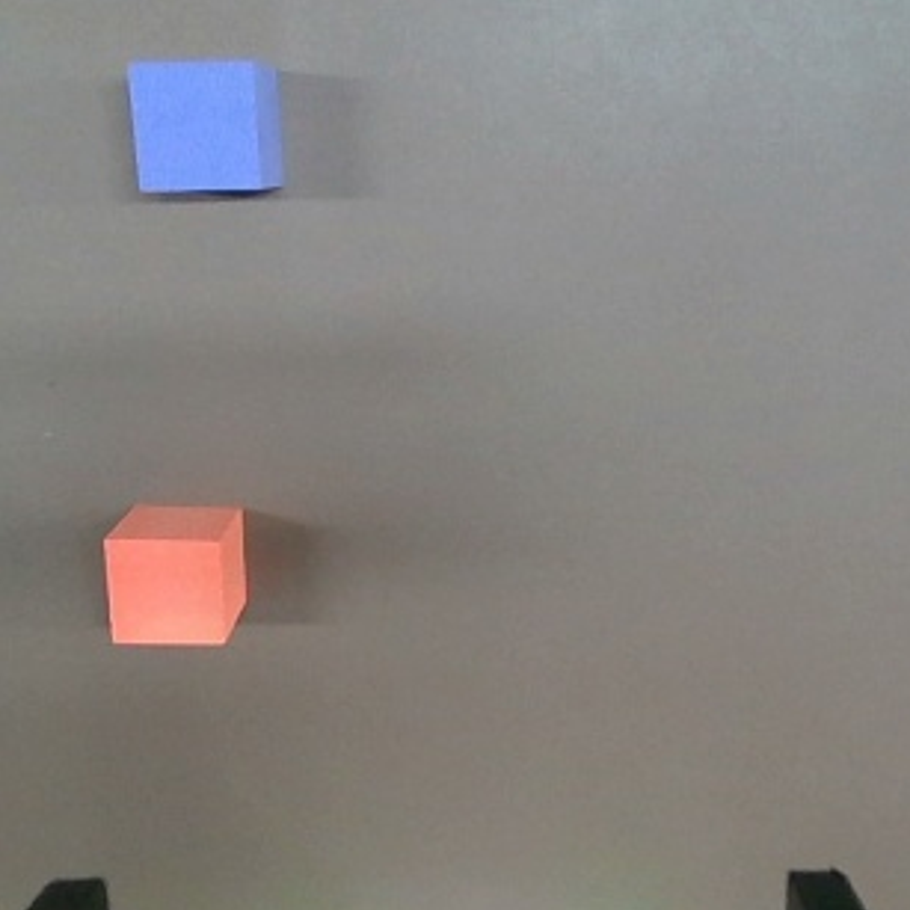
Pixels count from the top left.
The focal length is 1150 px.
| estimated 3D distance, the blue block at [206, 117] to the orange block at [173, 558] | 0.23 m. |
| width of the orange block at [173, 558] | 0.07 m. |
| the blue block at [206, 117] est. width | 0.07 m. |
